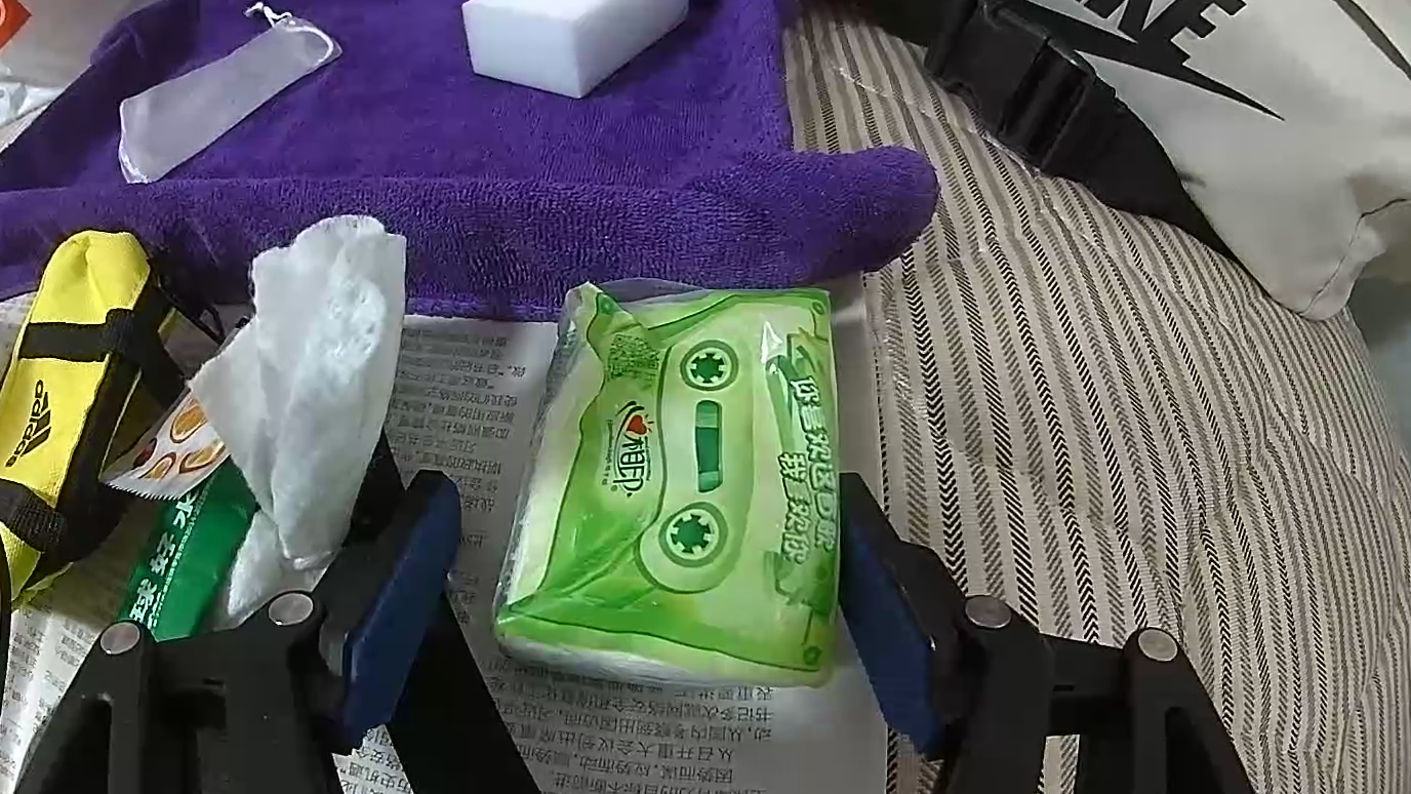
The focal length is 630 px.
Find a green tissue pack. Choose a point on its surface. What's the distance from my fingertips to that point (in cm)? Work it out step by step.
Where the fingertips would meet: pixel (641, 495), depth: about 12.9 cm
Green tissue pack: pixel (686, 477), depth: about 9.3 cm
Forward = object depth - fingertip depth = 9.3 - 12.9 = -3.6 cm
Right of the fingertips: about 0.6 cm
Down from the fingertips: about -1.3 cm
Total distance = sqrt(forward^2 + right^2 + down^2) = sqrt((-3.6)^2 + 0.6^2 + (-1.3)^2) = 3.9 cm
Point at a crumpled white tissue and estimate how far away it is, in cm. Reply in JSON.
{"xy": [317, 374], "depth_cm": 7.9}
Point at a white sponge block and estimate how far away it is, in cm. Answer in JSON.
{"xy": [578, 15], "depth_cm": 18.5}
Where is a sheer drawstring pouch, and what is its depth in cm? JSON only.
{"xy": [214, 103], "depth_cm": 22.1}
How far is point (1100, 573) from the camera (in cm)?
10.3
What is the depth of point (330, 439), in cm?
8.2
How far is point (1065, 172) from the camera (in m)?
0.188
